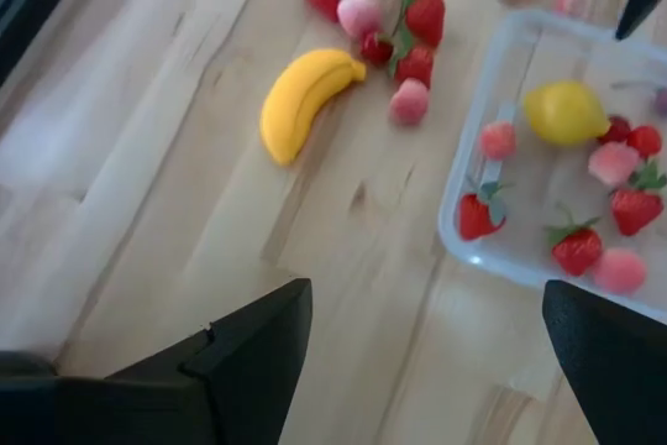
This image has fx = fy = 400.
[INFO] gap fingertips the banana at [325, 68] (cm): 22.2
[INFO] the lemon at [565, 111] ahead of fingertips along the approach axis (cm): 18.5
[INFO] jaw alignment to the lemon at [565, 111] (cm): right 10.6 / up 3.6
